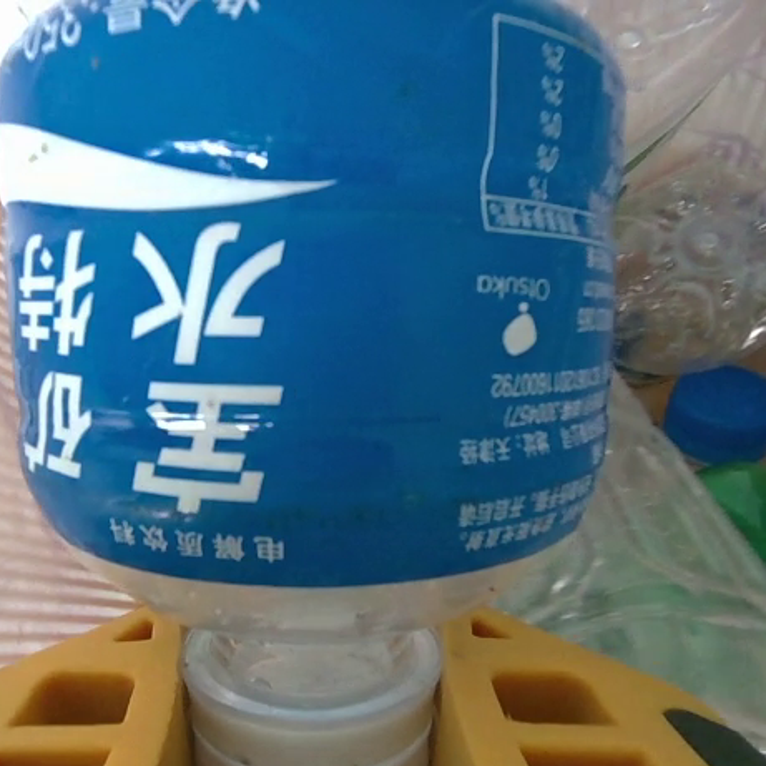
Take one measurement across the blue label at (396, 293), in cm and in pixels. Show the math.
Actual span ≈ 5.5 cm
Opposite edges: (10, 293), (612, 293)
Span in the image = 612 - 10 = 602 px
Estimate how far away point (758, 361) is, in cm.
19.4
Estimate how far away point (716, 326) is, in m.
0.18
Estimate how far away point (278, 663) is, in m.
0.06
